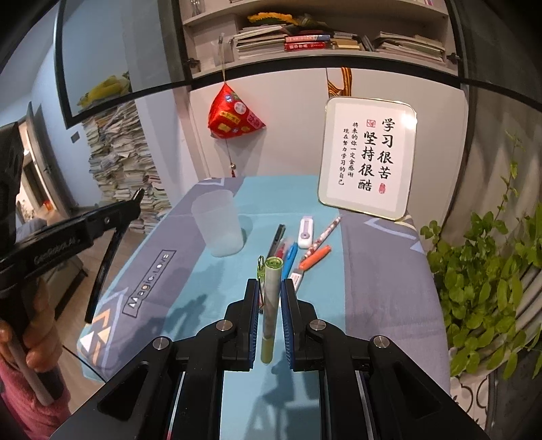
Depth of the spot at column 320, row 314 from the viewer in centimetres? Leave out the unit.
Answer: 25.1
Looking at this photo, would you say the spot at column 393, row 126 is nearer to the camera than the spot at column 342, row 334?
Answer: No
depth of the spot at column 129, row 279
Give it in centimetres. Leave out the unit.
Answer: 34.0
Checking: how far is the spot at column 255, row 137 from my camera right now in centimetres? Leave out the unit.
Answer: 71.9
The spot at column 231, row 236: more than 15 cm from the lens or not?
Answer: Yes
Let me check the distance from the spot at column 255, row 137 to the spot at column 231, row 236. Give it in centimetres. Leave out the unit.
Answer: 51.8
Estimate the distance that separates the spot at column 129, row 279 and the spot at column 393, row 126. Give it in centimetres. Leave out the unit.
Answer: 60.1
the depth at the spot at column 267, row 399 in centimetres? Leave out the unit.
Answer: 17.4
